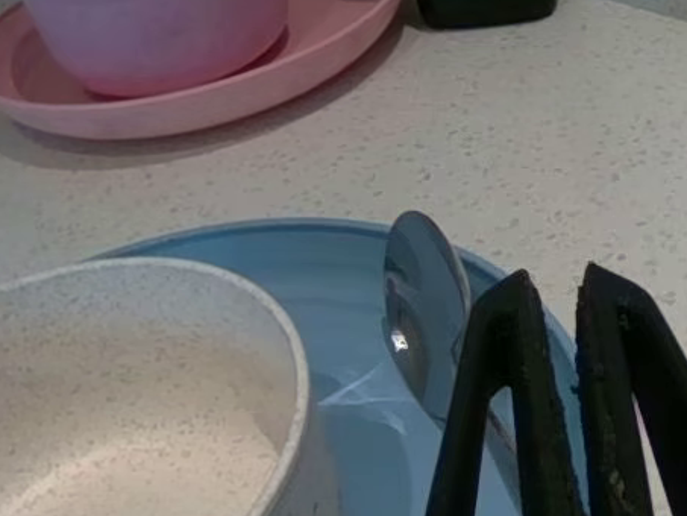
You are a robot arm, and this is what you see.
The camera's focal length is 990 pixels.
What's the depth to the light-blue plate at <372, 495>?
0.232 m

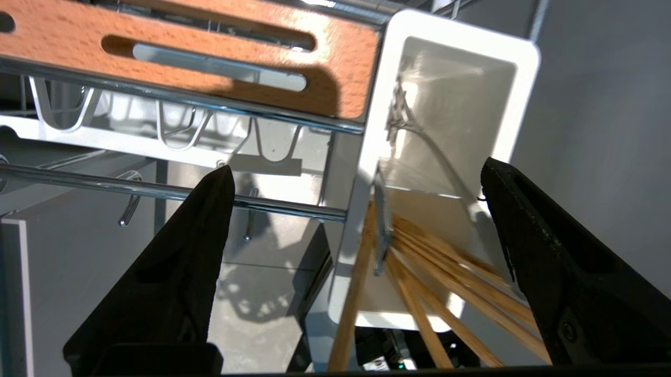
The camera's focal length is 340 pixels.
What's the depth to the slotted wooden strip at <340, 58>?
0.154 m

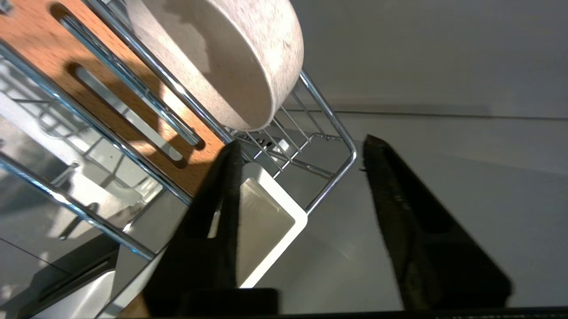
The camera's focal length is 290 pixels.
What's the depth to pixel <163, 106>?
0.185 m

